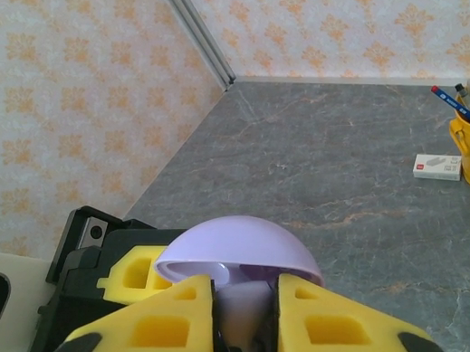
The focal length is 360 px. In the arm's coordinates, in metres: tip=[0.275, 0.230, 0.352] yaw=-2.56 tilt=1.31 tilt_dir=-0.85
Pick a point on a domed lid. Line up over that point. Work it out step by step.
Domed lid: pixel (238, 250)
Going straight down, the gripper lands at: (249, 293)
Gap right in the picture ≈ 0.002 m
Gap up in the picture ≈ 0.006 m
Picture right, in the arm's axes = (cos(yaw), sin(yaw)) = (cos(-2.56), sin(-2.56)) = (-0.836, -0.549)
Picture up, in the arm's axes = (-sin(yaw), cos(yaw)) = (0.549, -0.836)
Move = gap right × picture right + gap up × picture up = 0.002 × (-0.836, -0.549) + 0.006 × (0.549, -0.836) = (0.002, -0.006) m
Goal = tip + move = (0.275, 0.230) + (0.002, -0.006) = (0.277, 0.224) m
Distance to move = √(0.002² + (-0.006)²) = 0.006 m
Already lined up (within 0.02 m)? 0.006 < 0.02, so yes
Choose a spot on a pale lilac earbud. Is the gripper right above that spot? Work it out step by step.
Pale lilac earbud: pixel (248, 322)
Going straight down, the gripper lands at: (249, 293)
Gap right in the picture ≈ -0.002 m
Gap up in the picture ≈ -0.006 m
Picture right, in the arm's axes = (cos(yaw), sin(yaw)) = (cos(-2.56), sin(-2.56)) = (-0.836, -0.549)
Picture up, in the arm's axes = (-sin(yaw), cos(yaw)) = (0.549, -0.836)
Move = gap right × picture right + gap up × picture up = -0.002 × (-0.836, -0.549) + (-0.006) × (0.549, -0.836) = (-0.002, 0.006) m
Goal = tip + move = (0.275, 0.230) + (-0.002, 0.006) = (0.273, 0.236) m
Distance to move = √((-0.002)² + 0.006²) = 0.006 m
Lined up (within 0.02 m)? 0.006 < 0.02, so yes
